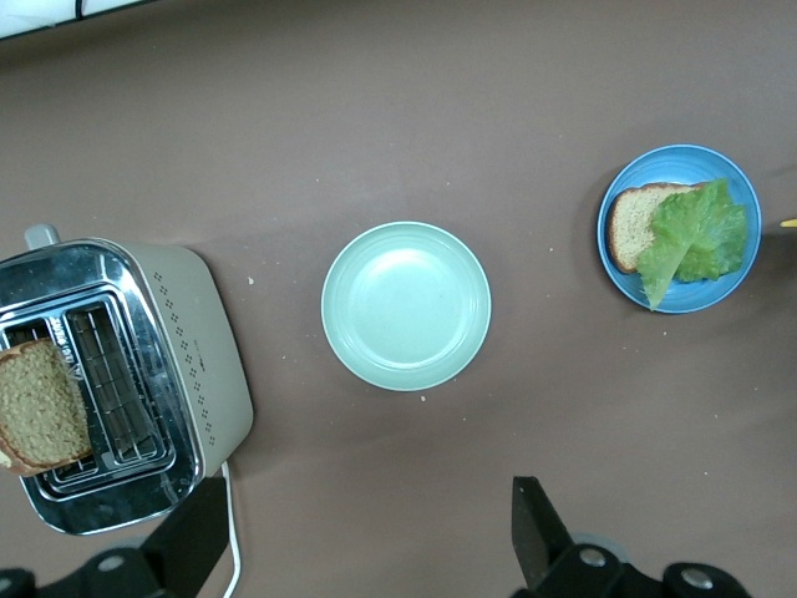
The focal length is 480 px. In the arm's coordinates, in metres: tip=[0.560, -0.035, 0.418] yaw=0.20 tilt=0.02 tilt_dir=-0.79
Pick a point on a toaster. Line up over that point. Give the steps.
Toaster: at (133, 317)
Going straight down, the gripper lands at: (391, 320)
Gap right in the picture ~ -0.213 m
Gap up in the picture ~ 0.031 m
Picture right, in the arm's axes = (cos(yaw), sin(yaw)) = (cos(0.20), sin(0.20)) = (0.980, 0.199)
Picture up, in the arm's axes = (-sin(yaw), cos(yaw)) = (-0.199, 0.980)
Move = gap right * picture right + gap up * picture up = -0.213 * (0.980, 0.199) + 0.031 * (-0.199, 0.980) = (-0.215, -0.012) m
Goal = tip + move = (0.560, -0.035) + (-0.215, -0.012) = (0.345, -0.047) m
Length of the move = sqrt((-0.215)**2 + (-0.012)**2) = 0.215 m
Lined up before moving (within 0.02 m)? 0.215 >= 0.02, so no
